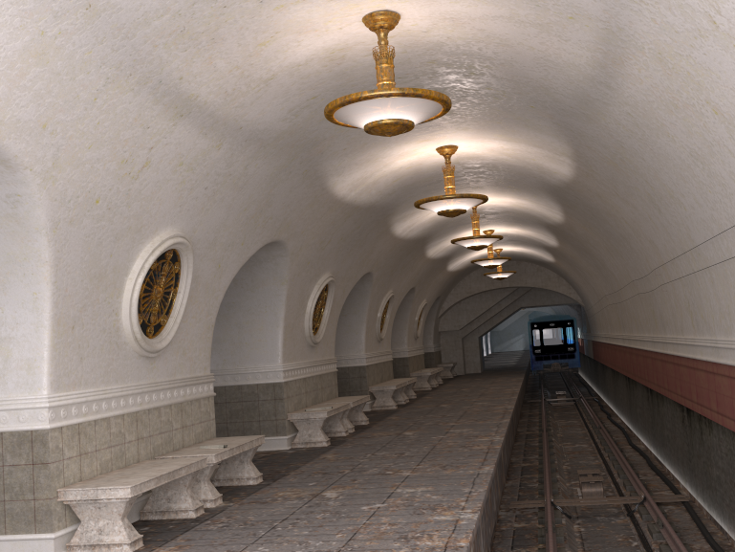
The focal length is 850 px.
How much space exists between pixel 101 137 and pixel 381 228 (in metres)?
9.10

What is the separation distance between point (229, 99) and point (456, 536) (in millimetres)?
4009

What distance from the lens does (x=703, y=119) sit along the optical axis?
600cm

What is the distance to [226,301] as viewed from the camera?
491 inches

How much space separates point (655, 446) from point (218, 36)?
486 inches

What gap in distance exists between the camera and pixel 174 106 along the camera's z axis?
22.2ft

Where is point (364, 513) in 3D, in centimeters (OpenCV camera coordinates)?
(-2, 203, 726)

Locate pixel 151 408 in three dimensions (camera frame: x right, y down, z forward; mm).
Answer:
(-2070, 1266, 8211)

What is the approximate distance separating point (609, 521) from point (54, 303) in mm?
7821

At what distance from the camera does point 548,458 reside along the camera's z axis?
15.6 m

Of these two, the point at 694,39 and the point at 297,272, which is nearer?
the point at 694,39

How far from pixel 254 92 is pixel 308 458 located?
5443 mm

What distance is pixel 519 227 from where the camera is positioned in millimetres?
19988

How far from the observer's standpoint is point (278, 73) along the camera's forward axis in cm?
731

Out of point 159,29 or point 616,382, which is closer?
point 159,29

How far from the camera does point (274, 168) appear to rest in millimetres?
9287

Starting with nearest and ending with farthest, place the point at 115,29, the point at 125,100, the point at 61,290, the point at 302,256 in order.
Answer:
the point at 115,29 → the point at 125,100 → the point at 61,290 → the point at 302,256

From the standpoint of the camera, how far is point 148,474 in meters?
6.99

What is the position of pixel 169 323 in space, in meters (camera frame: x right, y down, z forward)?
(-1.97, 0.48, 8.54)

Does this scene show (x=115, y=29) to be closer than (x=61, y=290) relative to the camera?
Yes

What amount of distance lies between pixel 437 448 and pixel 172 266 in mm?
4628

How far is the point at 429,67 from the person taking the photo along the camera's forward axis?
8036mm

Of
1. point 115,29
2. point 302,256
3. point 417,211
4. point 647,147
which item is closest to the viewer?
point 115,29
